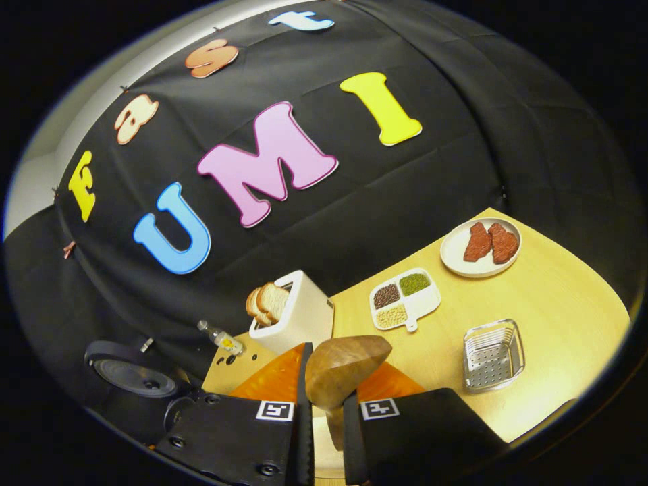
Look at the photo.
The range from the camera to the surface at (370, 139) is 58.5 centimeters.
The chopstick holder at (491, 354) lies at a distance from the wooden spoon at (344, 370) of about 26.4 centimeters.
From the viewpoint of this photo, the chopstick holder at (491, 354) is 18.0 centimeters away.
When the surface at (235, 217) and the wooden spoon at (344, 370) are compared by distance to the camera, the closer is the wooden spoon at (344, 370).
